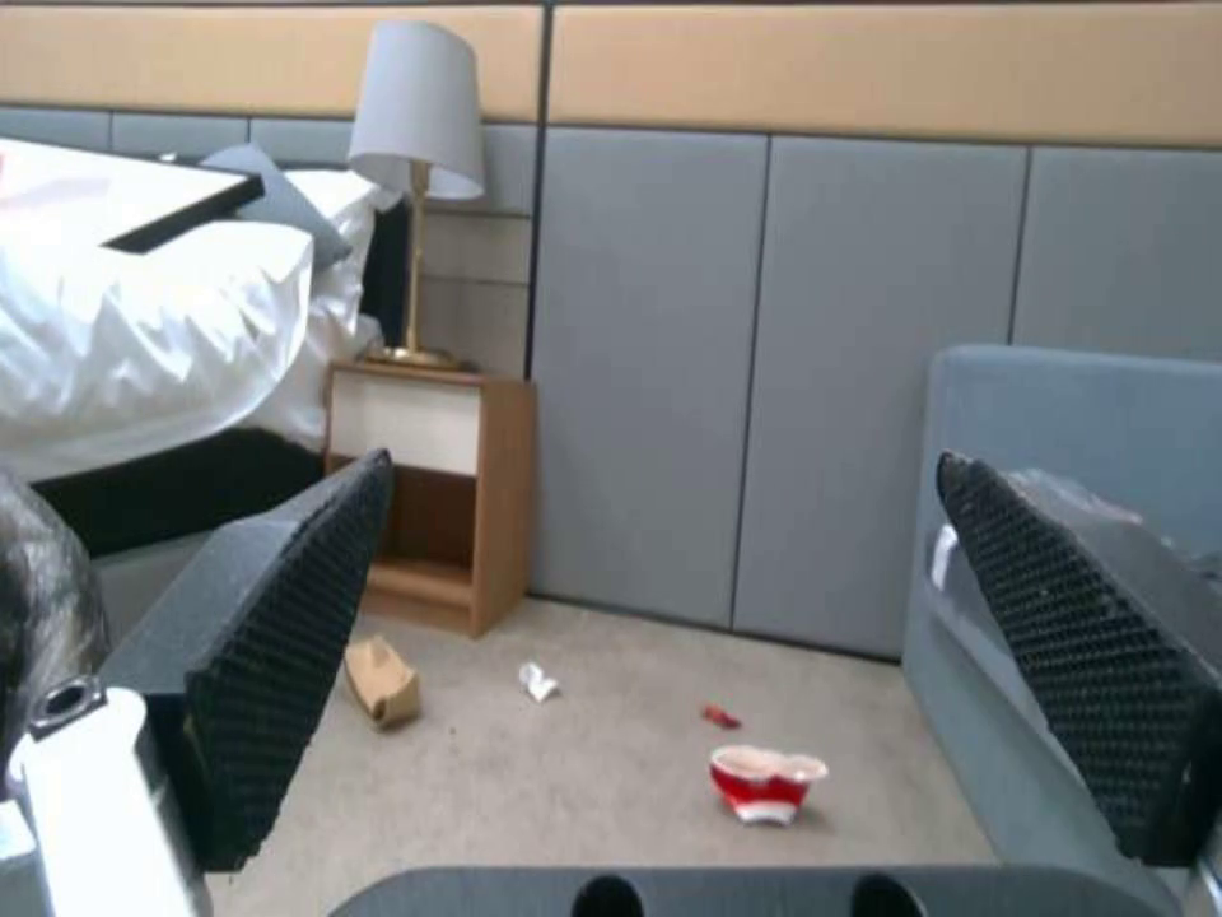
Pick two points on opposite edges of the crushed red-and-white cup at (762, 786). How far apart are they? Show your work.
Physical size ≈ 13.2 cm
Endpoints: (712, 777), (806, 794)
Apparent size = √((806 - 712)² + (794 - 777)²) = 96 px
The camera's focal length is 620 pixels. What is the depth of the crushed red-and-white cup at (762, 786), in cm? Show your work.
Depth = focal length × physical size / apparent size = 620 × 13.2 / 96 = 85.2 cm
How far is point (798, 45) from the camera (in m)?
1.434
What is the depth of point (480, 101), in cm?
160.6
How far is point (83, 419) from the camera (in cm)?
86.8
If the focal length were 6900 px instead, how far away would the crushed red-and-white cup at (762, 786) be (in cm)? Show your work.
Depth = focal length × physical size / apparent size = 6900 × 13.2 / 96 = 948.8 cm
